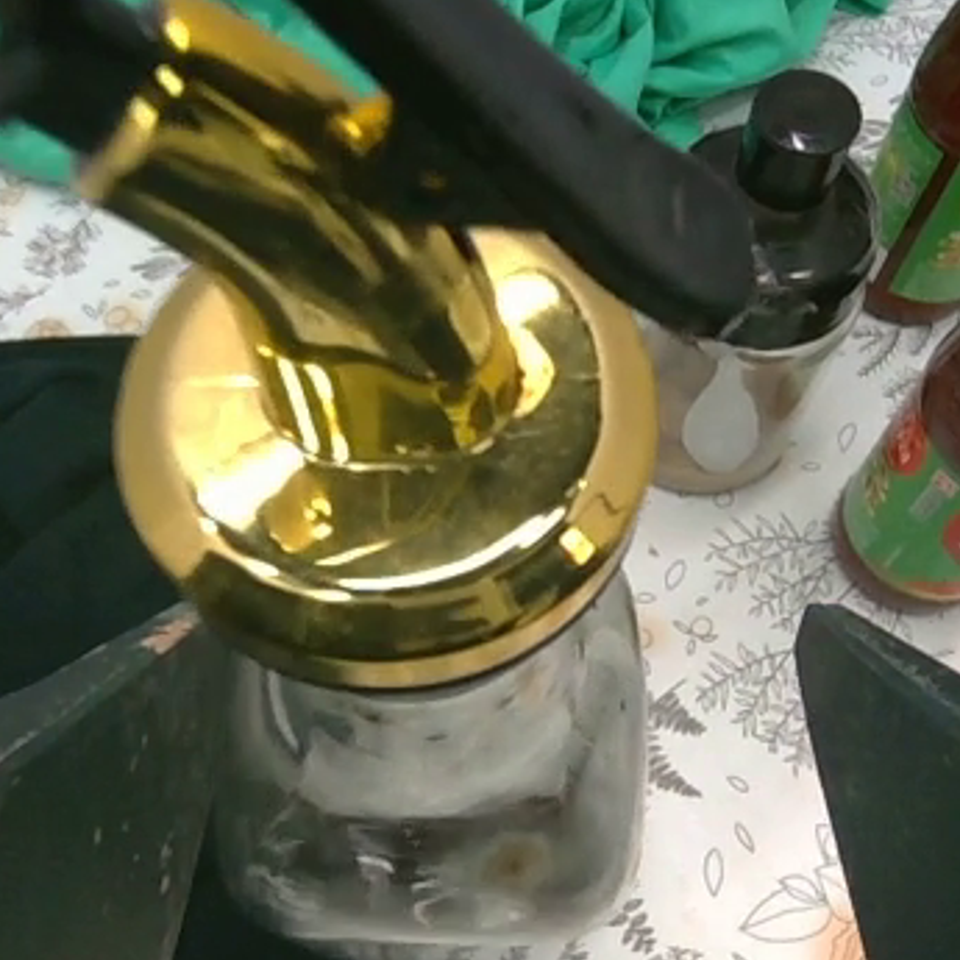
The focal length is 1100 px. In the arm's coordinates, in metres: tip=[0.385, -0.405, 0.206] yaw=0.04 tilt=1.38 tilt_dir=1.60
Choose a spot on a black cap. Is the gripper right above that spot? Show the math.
Black cap: pixel (805, 123)
Where the gripper would land: (485, 867)
Error right in the picture ≈ 0.065 m
Error up in the picture ≈ 0.137 m
Picture right, in the arm's axes = (cos(yaw), sin(yaw)) = (cos(0.04), sin(0.04)) = (0.999, 0.040)
Picture up, in the arm's axes = (-sin(yaw), cos(yaw)) = (-0.040, 0.999)
Move = error right × picture right + error up × picture up = 0.065 × (0.999, 0.040) + 0.137 × (-0.040, 0.999) = (0.059, 0.139) m
Goal = tip + move = (0.385, -0.405) + (0.059, 0.139) = (0.444, -0.266) m
Length of the move = √(0.059² + 0.139²) = 0.151 m
Lined up (within 0.02 m)? 0.151 ≥ 0.02, so no
